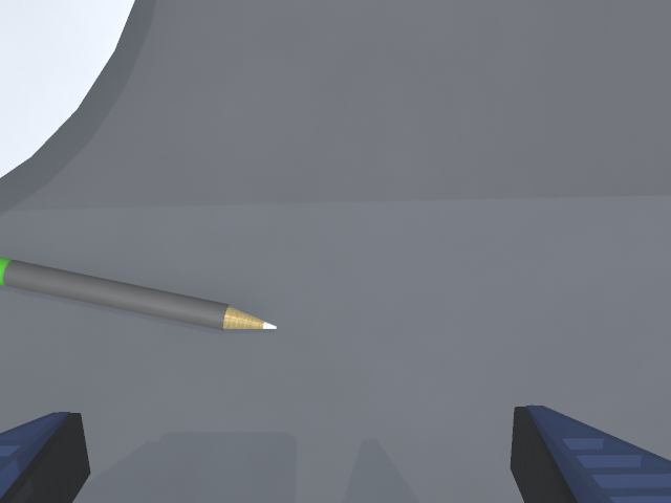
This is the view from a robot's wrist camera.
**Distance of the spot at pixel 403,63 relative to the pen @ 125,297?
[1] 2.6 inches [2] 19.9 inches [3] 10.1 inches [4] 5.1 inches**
4

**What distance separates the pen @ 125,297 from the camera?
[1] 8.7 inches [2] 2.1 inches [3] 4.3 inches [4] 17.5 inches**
1

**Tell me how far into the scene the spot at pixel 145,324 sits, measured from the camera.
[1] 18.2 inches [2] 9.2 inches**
2

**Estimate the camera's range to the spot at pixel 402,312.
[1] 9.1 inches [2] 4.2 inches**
1

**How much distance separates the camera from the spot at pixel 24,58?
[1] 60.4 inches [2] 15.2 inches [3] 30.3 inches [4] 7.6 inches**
4

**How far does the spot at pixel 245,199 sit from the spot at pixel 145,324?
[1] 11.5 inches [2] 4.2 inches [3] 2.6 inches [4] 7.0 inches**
3

